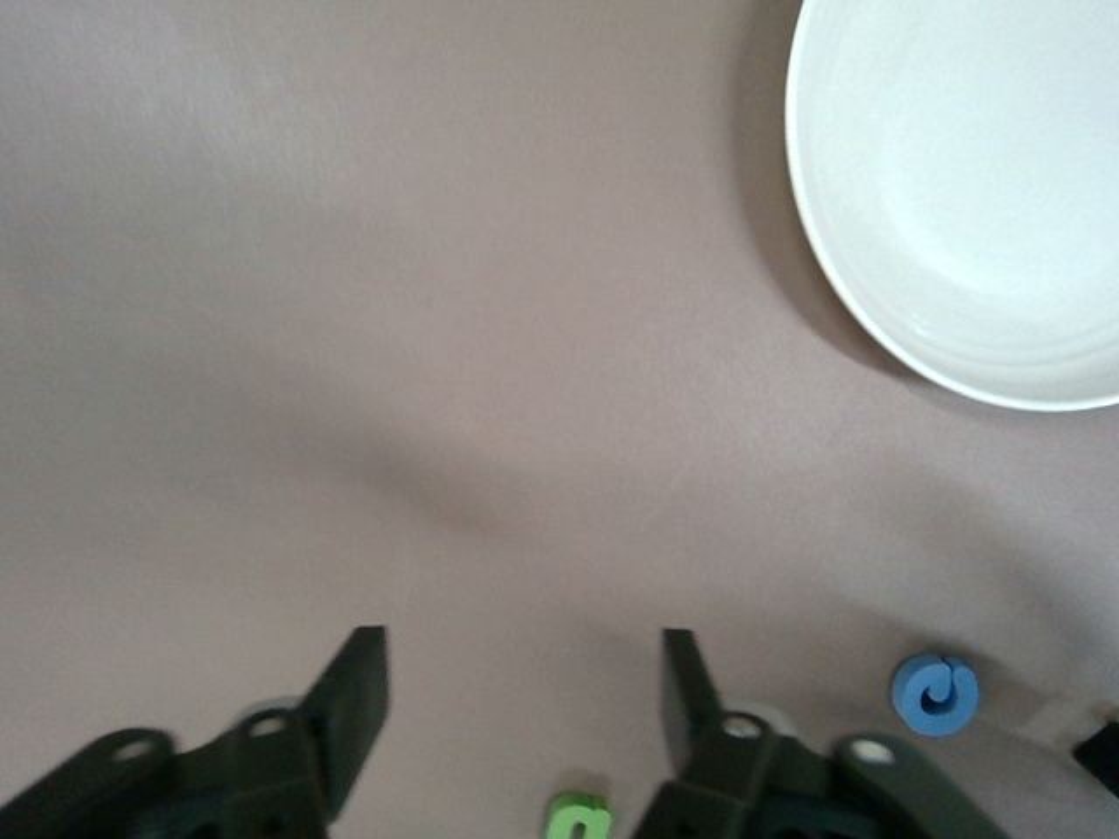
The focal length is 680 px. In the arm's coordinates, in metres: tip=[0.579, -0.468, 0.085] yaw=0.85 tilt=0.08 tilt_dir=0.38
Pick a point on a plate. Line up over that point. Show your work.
Plate: at (953, 123)
Going straight down, the gripper lands at: (520, 561)
Error right in the picture ≈ 0.157 m
Error up in the picture ≈ 0.156 m
Picture right, in the arm's axes = (cos(yaw), sin(yaw)) = (cos(0.85), sin(0.85)) = (0.660, 0.751)
Picture up, in the arm's axes = (-sin(yaw), cos(yaw)) = (-0.751, 0.660)
Move = error right * picture right + error up * picture up = 0.157 * (0.660, 0.751) + 0.156 * (-0.751, 0.660) = (-0.014, 0.221) m
Goal = tip + move = (0.579, -0.468) + (-0.014, 0.221) = (0.565, -0.247) m
Length of the move = sqrt((-0.014)^2 + 0.221^2) = 0.221 m
Lined up before moving (within 0.02 m)? 0.221 >= 0.02, so no
